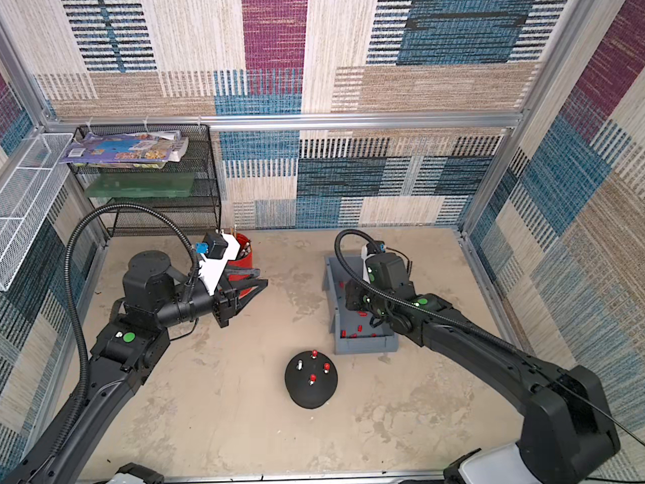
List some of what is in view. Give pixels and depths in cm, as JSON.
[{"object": "black wire shelf rack", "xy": [173, 200], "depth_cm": 117.7}, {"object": "black dome screw fixture", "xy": [312, 377], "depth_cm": 79.1}, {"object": "colourful book on shelf", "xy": [146, 149], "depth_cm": 83.6}]
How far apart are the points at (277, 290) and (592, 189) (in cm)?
74.7
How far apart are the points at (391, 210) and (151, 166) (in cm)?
76.6
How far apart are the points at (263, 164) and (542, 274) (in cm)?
77.0
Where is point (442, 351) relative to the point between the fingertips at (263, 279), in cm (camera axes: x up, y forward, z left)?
-10.8, -7.3, -27.5
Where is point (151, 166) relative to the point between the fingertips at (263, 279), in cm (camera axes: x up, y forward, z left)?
23.3, 14.6, 23.8
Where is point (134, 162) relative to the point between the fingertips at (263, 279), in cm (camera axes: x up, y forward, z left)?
24.3, 14.7, 27.4
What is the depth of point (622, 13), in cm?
70.7
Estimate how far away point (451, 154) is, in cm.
106.5
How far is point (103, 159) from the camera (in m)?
0.806
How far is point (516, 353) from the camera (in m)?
0.505
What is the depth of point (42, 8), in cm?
76.8
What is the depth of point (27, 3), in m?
0.760
